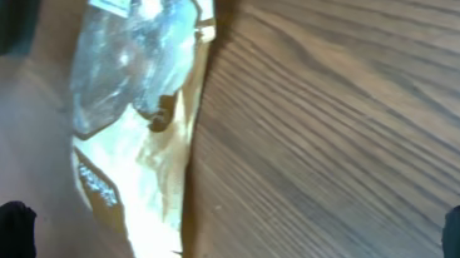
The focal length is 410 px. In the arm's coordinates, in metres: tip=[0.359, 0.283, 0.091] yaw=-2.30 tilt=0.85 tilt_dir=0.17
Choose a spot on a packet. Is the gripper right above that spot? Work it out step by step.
Packet: at (146, 38)
Spot straight below the gripper: (408, 171)
Gap right in the image ≈ -0.165 m
Gap up in the image ≈ 0.071 m
Image right, in the arm's axes = (cos(yaw), sin(yaw)) = (cos(-2.30), sin(-2.30)) = (-0.666, -0.746)
Image up, in the arm's axes = (-sin(yaw), cos(yaw)) = (0.746, -0.666)
Move = gap right * image right + gap up * image up = -0.165 * (-0.666, -0.746) + 0.071 * (0.746, -0.666) = (0.163, 0.076) m
Target = tip + move = (0.359, 0.283) + (0.163, 0.076) = (0.522, 0.359) m
Length of the move = sqrt(0.163^2 + 0.076^2) = 0.180 m
Lined up (within 0.02 m)? 0.180 >= 0.02, so no
